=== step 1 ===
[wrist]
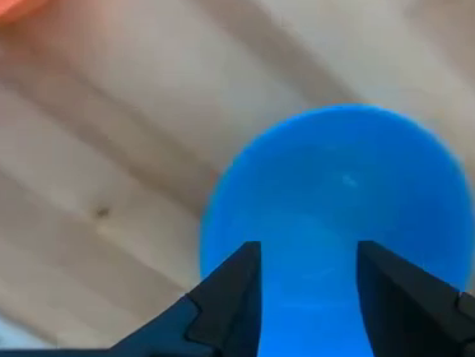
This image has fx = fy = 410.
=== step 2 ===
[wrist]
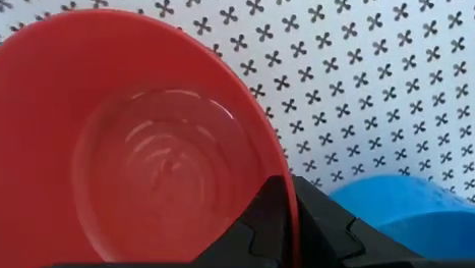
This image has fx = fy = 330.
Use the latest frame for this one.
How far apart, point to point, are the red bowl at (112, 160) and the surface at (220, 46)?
7.0 centimeters
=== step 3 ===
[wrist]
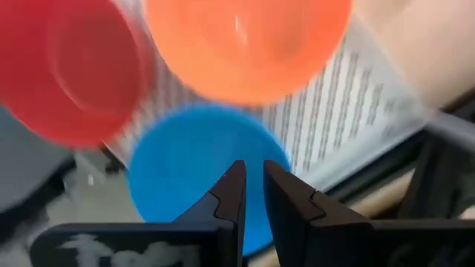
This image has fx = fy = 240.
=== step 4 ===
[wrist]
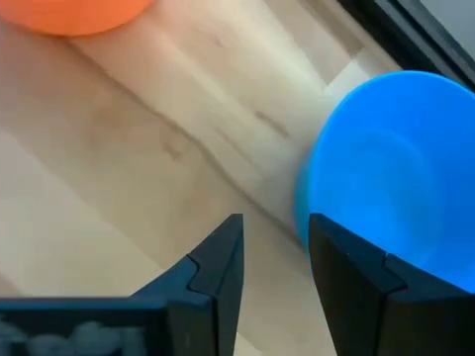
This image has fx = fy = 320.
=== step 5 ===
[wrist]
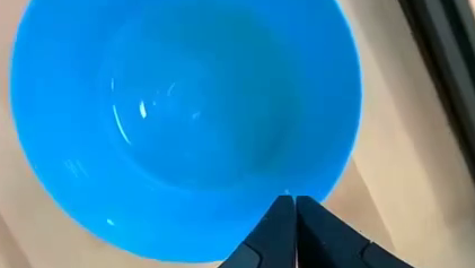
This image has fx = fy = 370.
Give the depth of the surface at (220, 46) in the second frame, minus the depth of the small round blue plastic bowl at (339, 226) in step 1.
-7.2 centimeters
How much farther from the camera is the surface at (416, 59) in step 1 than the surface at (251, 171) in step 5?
3.5 centimeters
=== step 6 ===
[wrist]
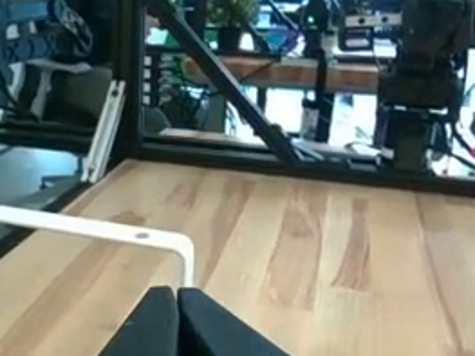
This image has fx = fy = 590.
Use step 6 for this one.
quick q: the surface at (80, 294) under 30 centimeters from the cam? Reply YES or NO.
NO
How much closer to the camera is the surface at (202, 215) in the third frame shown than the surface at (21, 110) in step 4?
8.8 centimeters
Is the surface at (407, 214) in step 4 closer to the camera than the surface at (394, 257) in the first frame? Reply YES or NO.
NO
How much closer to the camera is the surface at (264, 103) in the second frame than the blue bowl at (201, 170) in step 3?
4.3 centimeters
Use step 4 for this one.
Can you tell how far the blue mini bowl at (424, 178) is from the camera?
17.8 centimeters
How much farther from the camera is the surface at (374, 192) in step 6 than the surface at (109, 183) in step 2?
59.9 centimeters
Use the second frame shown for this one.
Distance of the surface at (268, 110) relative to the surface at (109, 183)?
8.0 centimeters
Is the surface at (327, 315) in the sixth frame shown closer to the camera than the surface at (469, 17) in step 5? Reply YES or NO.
NO
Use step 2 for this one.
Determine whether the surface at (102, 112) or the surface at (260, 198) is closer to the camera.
the surface at (260, 198)
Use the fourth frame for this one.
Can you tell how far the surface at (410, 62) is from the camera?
19.6 centimeters
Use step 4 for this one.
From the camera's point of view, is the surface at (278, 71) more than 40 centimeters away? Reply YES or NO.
NO
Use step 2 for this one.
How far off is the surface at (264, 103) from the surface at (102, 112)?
7.1 centimeters
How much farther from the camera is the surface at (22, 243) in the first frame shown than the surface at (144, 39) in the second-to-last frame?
3.9 centimeters
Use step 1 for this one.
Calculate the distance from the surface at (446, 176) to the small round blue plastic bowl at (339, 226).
5.8 centimeters
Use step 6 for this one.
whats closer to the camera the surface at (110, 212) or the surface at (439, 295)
the surface at (439, 295)
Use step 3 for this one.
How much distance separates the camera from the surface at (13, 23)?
17.9 centimeters
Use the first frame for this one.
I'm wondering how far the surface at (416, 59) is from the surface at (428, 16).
2.2 centimeters
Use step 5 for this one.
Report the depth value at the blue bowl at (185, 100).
17.0 centimeters
